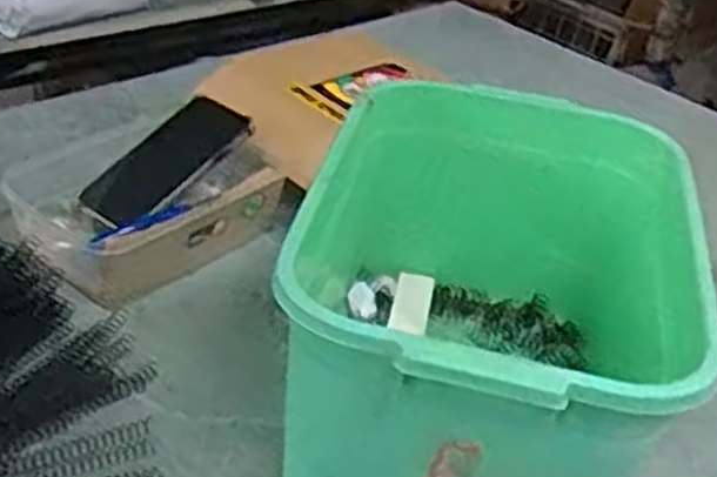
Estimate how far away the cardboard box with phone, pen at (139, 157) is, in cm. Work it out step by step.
Edges: (19, 234), (251, 123)
True size parallel to the image plane ≈ 23.1 cm
Size in the image = √((251 − 19)² + (234 − 123)²) = 257 px
Focal length ≈ 920 px
Depth = focal length × true size ÷ size in the image = 920 × 23.1 ÷ 257 = 82.7 cm
